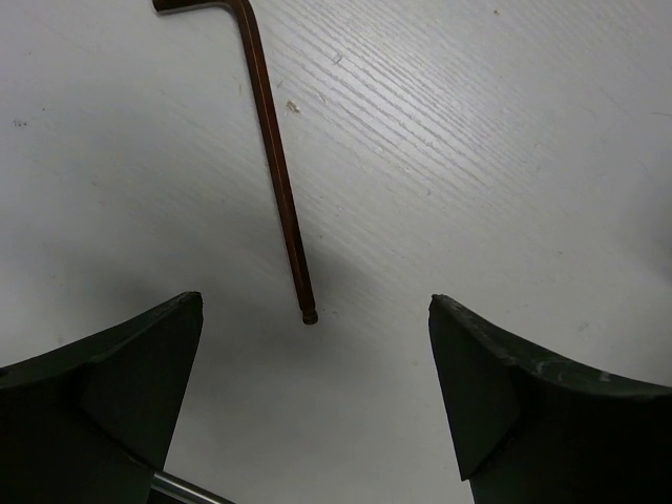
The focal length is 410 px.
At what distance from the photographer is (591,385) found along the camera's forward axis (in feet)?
0.220

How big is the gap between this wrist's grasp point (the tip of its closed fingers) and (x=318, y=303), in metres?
0.065

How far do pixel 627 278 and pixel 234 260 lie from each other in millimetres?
214

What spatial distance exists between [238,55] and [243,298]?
0.114m

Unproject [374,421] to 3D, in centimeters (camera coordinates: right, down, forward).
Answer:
(2.7, 9.5, 23.6)

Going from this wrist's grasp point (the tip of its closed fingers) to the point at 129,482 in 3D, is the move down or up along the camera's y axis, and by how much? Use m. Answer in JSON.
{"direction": "down", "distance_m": 0.038}

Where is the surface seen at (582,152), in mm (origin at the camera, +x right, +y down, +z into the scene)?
(128, -52, 205)

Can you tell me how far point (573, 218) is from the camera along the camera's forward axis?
0.214 m

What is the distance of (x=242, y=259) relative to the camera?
0.670 ft

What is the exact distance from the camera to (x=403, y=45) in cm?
18.5

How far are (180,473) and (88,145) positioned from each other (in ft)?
0.600

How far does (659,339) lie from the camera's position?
0.240m

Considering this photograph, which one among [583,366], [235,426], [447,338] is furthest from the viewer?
[235,426]

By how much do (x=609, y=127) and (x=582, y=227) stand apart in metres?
0.051

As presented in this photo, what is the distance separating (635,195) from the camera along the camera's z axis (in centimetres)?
21.4

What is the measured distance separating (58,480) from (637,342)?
28.3 centimetres

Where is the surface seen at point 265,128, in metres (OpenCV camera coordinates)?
(-0.028, -0.057, 0.186)

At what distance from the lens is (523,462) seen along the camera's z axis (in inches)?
3.03

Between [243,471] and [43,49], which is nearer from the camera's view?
[43,49]

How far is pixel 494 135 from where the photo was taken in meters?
0.199

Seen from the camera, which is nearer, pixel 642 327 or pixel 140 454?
pixel 140 454

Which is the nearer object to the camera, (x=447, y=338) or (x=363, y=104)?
(x=447, y=338)

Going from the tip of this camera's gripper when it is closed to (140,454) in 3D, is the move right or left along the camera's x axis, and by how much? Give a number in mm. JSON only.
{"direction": "left", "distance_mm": 42}

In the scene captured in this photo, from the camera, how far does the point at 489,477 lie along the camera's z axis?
0.307 ft

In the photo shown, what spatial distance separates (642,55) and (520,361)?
0.196 metres

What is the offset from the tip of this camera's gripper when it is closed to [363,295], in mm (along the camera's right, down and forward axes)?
(24, 4, 66)

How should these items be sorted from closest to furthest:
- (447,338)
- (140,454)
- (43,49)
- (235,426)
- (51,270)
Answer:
1. (140,454)
2. (447,338)
3. (43,49)
4. (51,270)
5. (235,426)
